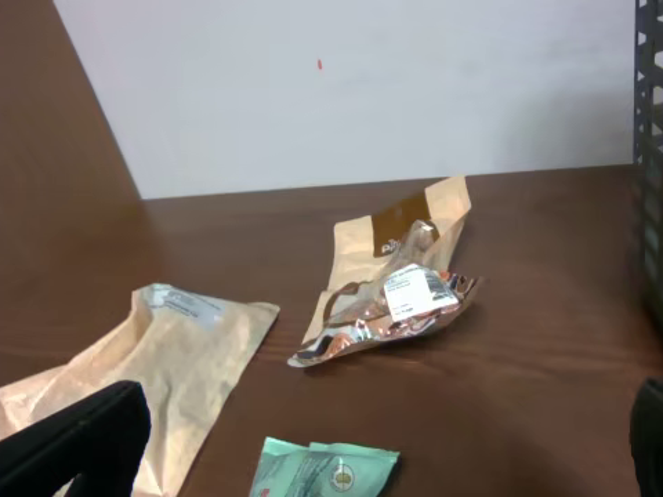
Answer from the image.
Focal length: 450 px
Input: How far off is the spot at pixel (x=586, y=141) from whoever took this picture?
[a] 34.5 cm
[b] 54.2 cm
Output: [b]
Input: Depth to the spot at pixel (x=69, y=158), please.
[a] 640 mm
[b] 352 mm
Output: [a]
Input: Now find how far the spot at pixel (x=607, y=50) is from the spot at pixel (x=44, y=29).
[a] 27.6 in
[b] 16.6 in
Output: [a]
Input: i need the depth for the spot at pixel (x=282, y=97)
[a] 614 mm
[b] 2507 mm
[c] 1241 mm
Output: [a]
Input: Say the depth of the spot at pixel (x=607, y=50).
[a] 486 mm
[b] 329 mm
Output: [a]
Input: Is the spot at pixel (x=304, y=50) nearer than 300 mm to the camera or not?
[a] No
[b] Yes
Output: [a]
